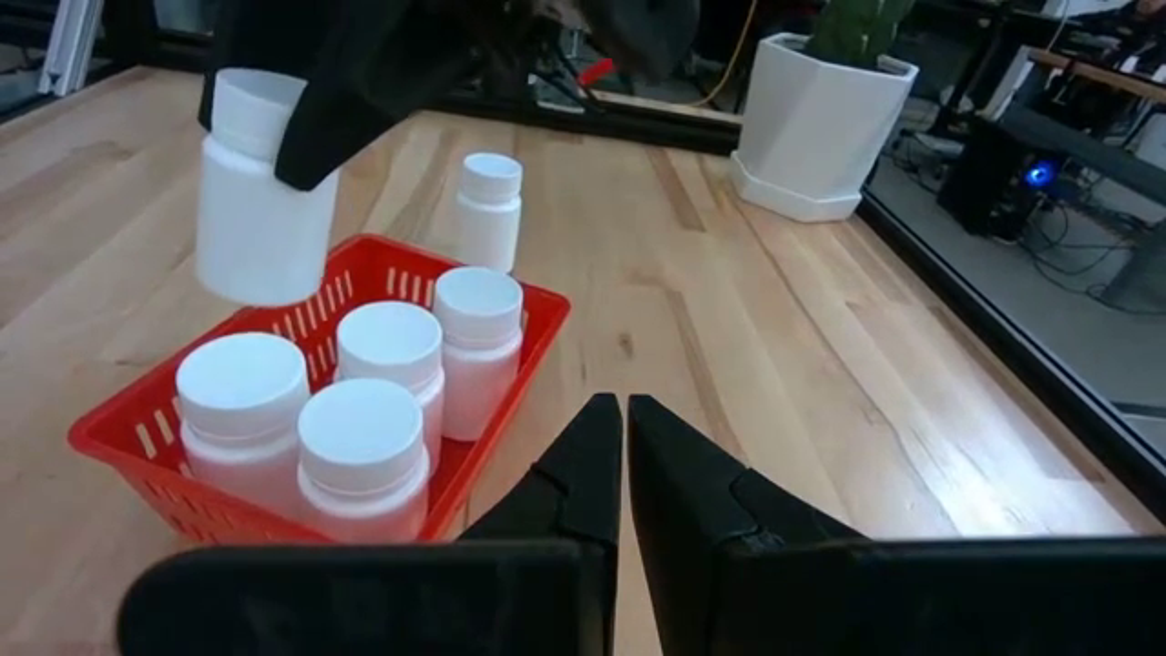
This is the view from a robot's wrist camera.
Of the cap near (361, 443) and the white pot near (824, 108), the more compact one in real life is the cap.
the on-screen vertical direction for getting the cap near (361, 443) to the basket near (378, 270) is up
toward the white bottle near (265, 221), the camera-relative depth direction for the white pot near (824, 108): closer
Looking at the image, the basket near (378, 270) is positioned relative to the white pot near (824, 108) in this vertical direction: down.
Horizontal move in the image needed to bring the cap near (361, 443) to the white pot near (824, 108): right.
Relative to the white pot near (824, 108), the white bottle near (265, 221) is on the left in the image.
